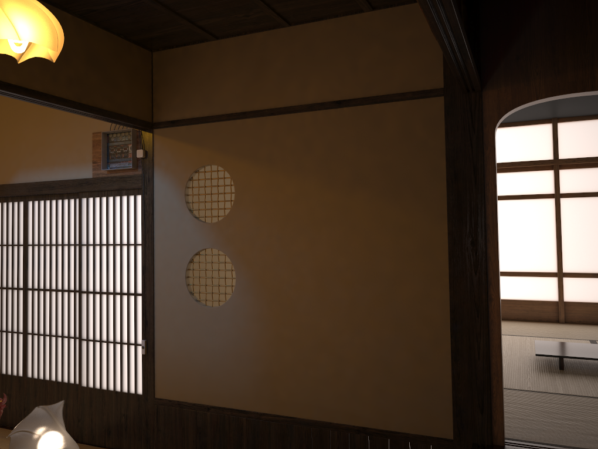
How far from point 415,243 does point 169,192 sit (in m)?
1.84

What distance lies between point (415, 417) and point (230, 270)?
60.5 inches

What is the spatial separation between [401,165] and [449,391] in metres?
1.35

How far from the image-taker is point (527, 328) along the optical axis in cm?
623

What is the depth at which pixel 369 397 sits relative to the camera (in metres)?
3.24

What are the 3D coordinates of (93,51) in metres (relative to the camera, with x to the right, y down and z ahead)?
(-1.35, -1.13, 3.39)

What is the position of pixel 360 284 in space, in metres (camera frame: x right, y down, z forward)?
(0.39, 0.38, 3.26)

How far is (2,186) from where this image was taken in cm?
457

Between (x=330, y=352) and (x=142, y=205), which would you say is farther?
(x=142, y=205)

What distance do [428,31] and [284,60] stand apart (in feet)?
3.14

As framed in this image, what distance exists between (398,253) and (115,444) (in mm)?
2679

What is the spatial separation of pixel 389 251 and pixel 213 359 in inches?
58.6

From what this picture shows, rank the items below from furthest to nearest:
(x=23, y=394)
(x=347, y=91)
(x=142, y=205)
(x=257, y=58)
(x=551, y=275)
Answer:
(x=551, y=275) > (x=23, y=394) > (x=142, y=205) > (x=257, y=58) > (x=347, y=91)

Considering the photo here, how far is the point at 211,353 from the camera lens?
3.70m

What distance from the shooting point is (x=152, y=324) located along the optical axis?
12.8 feet

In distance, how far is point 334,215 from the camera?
10.9 ft

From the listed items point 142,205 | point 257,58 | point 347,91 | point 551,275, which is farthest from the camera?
point 551,275

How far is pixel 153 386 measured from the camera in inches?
153

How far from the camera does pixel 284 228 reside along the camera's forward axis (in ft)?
11.4

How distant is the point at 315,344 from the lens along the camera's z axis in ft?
11.1

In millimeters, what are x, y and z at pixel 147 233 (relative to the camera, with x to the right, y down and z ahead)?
(-1142, 70, 3922)

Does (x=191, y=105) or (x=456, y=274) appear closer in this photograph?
(x=456, y=274)

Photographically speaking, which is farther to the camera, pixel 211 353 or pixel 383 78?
pixel 211 353
